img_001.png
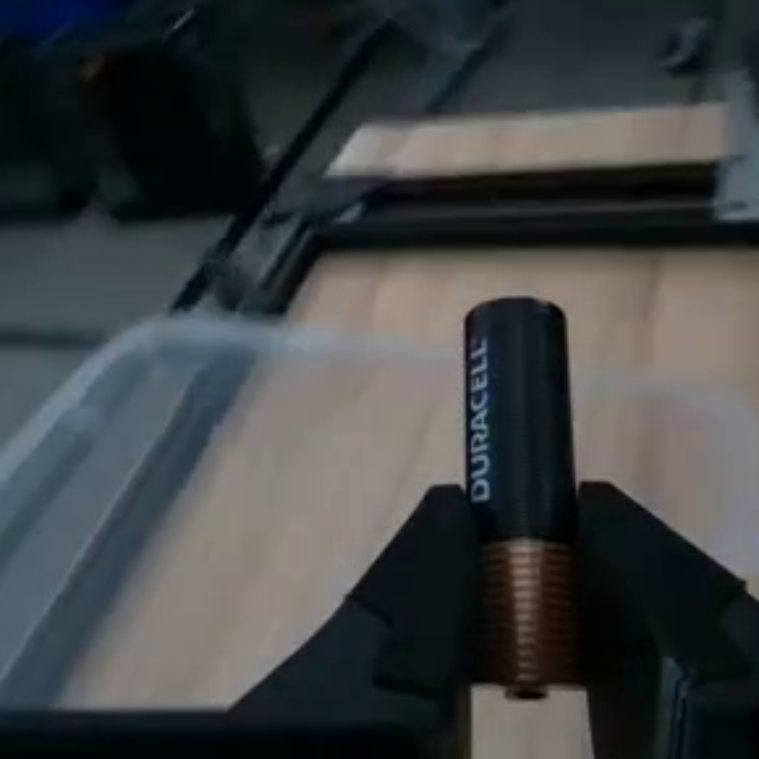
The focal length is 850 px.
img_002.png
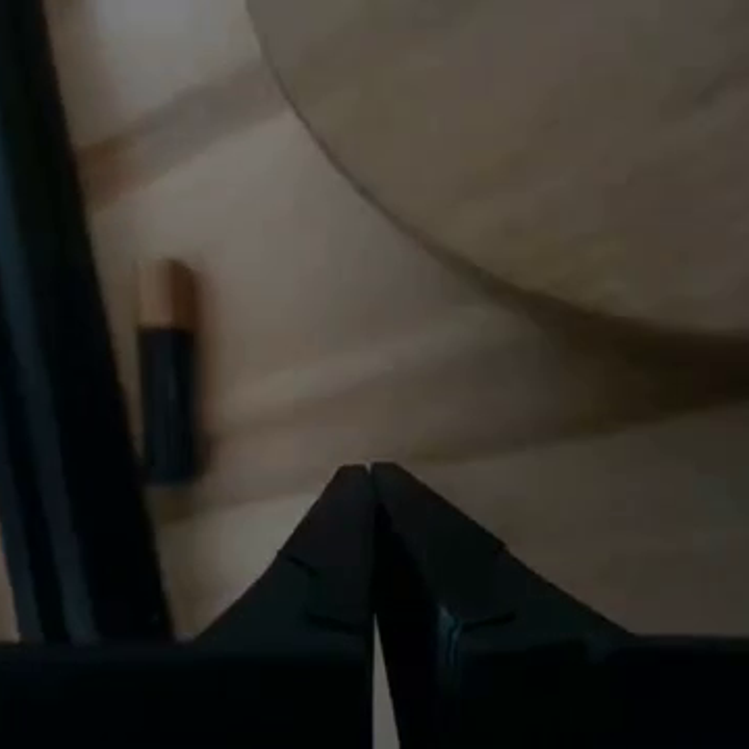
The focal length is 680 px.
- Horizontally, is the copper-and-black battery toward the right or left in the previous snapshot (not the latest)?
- Right.
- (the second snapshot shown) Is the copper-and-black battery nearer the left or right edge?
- Left.
